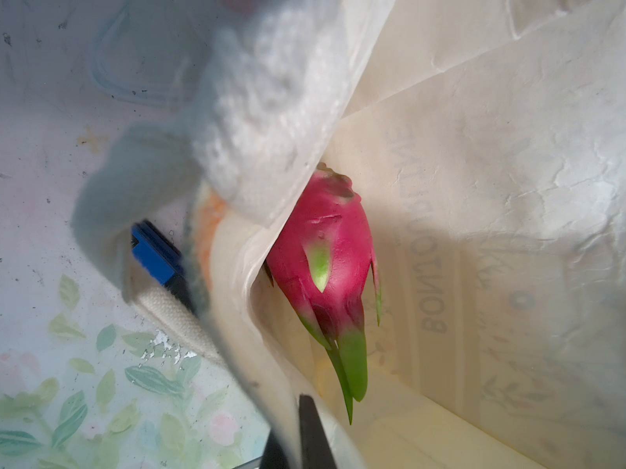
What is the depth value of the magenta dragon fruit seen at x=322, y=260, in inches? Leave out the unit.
6
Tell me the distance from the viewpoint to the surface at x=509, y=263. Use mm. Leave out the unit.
225
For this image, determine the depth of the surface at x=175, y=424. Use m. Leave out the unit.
0.28
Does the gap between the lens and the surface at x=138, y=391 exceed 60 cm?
no
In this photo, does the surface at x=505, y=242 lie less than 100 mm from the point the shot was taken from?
no
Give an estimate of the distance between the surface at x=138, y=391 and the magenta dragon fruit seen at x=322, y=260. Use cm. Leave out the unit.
27
